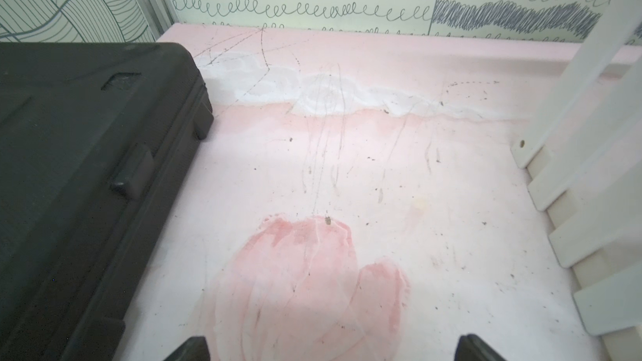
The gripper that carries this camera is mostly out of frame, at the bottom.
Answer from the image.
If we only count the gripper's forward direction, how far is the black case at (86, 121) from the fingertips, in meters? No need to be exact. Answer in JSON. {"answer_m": 0.09}
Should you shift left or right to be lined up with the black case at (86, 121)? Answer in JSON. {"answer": "left"}
